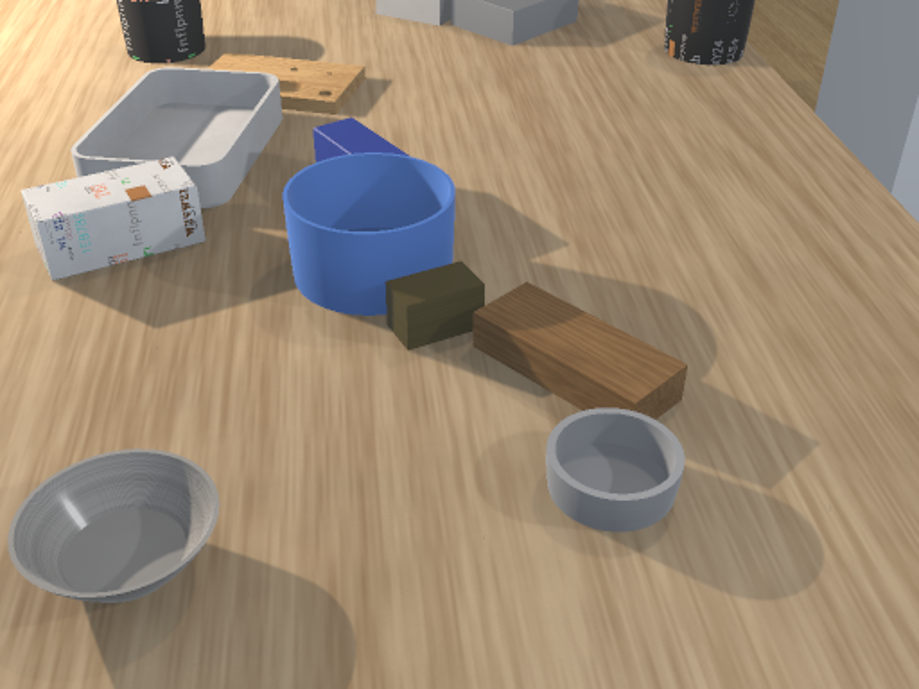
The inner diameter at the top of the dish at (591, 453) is 2.2 in.
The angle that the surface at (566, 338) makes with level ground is 0 degrees.
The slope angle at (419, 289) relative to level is 0 degrees.
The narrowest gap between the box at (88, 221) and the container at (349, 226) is 2.5 in.
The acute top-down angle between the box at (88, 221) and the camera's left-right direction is 29 degrees.
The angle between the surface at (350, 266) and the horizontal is 88 degrees.
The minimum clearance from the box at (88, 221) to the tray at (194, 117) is 0.2 in.
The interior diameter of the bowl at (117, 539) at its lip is 3.2 in.
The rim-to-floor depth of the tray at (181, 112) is 1.1 in.
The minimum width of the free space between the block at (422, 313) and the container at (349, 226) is 0.3 in.
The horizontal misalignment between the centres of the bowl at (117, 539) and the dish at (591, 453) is 8.6 in.
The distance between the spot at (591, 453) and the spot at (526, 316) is 3.7 in.
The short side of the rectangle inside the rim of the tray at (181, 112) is 3.9 in.
